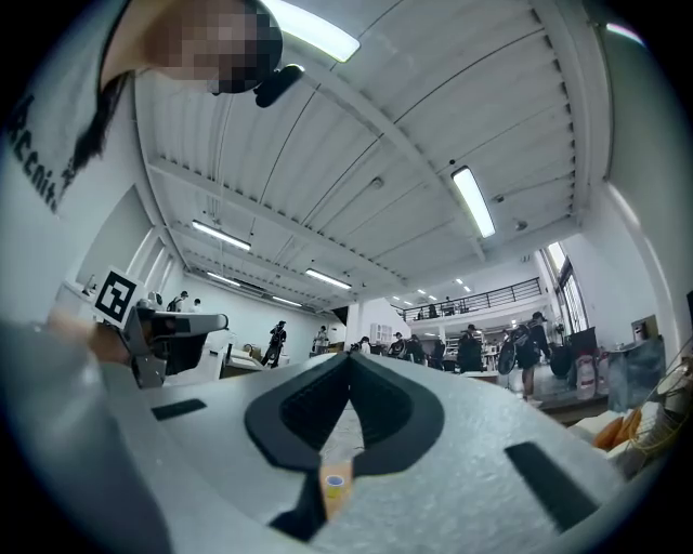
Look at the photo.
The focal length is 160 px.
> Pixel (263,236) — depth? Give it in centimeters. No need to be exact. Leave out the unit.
295
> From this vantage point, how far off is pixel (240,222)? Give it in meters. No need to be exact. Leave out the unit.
2.60
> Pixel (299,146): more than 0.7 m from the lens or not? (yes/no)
Yes
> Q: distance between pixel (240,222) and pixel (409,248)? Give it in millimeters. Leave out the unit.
3154
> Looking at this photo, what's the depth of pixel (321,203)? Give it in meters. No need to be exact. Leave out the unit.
2.16
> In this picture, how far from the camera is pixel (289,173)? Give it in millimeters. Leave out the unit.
1745
